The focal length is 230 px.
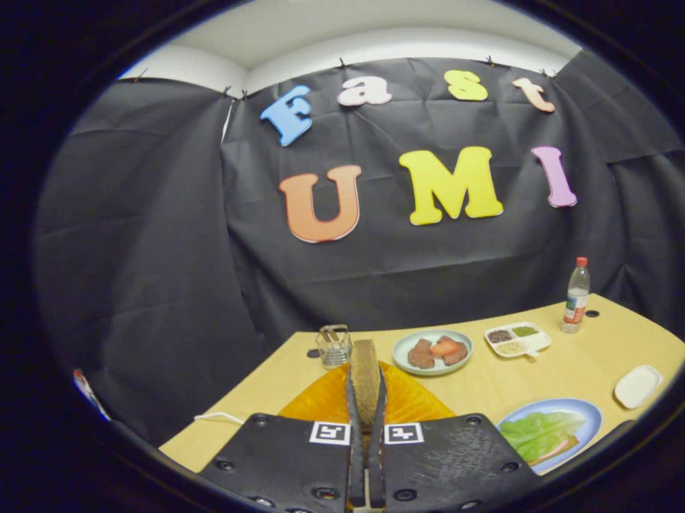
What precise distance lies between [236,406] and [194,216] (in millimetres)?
715

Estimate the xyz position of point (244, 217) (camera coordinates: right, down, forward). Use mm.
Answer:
(-396, -176, 848)

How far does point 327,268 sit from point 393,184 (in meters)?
0.423

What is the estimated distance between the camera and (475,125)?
64.7cm

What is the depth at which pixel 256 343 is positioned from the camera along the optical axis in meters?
0.852

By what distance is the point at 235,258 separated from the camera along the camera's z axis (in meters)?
0.865

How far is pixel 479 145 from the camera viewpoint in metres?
0.659

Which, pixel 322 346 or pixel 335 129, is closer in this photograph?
pixel 322 346

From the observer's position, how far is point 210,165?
2.543 feet

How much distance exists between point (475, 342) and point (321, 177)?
81.8cm

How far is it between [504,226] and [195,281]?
1117mm

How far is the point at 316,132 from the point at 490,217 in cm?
78.4

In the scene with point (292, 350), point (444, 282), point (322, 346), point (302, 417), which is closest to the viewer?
point (302, 417)

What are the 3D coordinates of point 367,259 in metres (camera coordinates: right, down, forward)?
(0.088, 0.013, 0.805)

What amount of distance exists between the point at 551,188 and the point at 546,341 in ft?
2.226

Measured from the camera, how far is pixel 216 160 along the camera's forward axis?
0.799 meters

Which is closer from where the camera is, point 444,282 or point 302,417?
point 302,417

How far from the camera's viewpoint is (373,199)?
31.05 inches

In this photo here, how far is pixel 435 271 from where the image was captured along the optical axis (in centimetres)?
74.7

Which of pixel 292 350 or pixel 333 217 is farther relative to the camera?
pixel 333 217

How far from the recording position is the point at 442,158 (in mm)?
708

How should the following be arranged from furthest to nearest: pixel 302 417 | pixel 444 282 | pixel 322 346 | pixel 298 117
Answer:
pixel 298 117 > pixel 444 282 > pixel 322 346 > pixel 302 417

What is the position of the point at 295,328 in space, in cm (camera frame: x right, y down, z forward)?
(-20.5, 33.8, 90.3)
